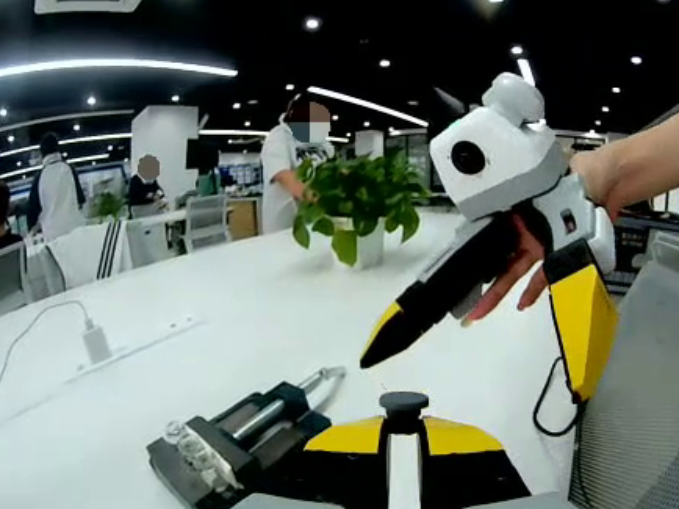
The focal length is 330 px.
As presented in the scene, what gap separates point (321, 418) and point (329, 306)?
328 millimetres

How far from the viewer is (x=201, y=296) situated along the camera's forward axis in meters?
0.680

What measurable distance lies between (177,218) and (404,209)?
270.7 cm

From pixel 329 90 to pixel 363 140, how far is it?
106.2cm

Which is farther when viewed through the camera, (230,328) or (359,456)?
(230,328)

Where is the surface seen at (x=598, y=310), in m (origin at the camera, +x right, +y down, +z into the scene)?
(0.093, 0.020, 0.092)

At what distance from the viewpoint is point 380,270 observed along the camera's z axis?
2.629 ft

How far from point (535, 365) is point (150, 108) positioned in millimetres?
5670

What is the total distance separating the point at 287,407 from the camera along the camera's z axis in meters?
0.270

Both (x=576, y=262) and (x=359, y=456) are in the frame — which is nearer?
(x=359, y=456)

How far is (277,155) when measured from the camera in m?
1.623

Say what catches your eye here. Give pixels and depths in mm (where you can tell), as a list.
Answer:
- potted plant (354,202): 753 mm
- stopper (404,409)

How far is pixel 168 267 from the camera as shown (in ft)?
3.234

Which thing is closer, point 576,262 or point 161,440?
point 576,262

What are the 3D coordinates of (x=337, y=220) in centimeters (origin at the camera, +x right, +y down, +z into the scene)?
(-0.6, -8.0, 77.0)

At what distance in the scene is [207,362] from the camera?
41.3cm

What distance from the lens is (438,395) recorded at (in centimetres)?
31.7

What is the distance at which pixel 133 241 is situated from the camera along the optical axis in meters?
1.051
